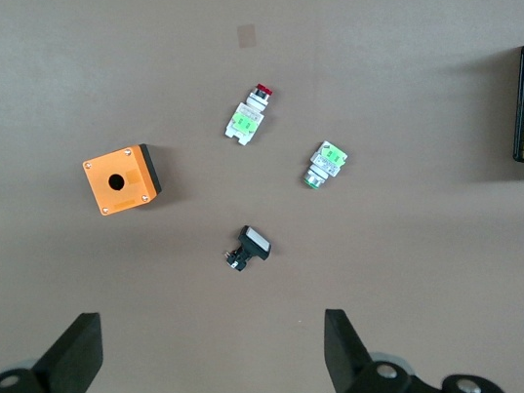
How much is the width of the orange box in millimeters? 89
